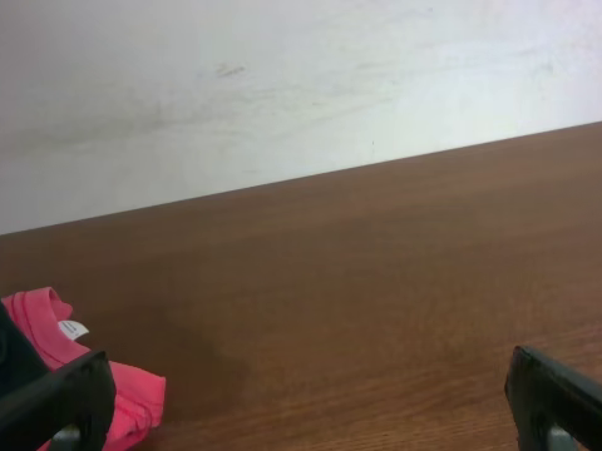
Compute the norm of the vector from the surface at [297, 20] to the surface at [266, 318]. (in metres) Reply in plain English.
The 3D distance between the surface at [297, 20] and the surface at [266, 318] comes to 0.387 metres.

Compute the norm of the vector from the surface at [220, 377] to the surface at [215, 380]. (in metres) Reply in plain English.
The 3D distance between the surface at [220, 377] and the surface at [215, 380] comes to 0.004 metres.

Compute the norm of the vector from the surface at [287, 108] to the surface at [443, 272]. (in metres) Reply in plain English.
The 3D distance between the surface at [287, 108] and the surface at [443, 272] comes to 0.328 metres.

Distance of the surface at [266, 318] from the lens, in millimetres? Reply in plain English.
Measured from the camera, the surface at [266, 318] is 367 millimetres away.

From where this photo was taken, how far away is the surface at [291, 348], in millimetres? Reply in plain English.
The camera is separated from the surface at [291, 348] by 330 millimetres.

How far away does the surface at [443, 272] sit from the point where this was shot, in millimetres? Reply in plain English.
In camera coordinates, the surface at [443, 272] has a depth of 380 millimetres.

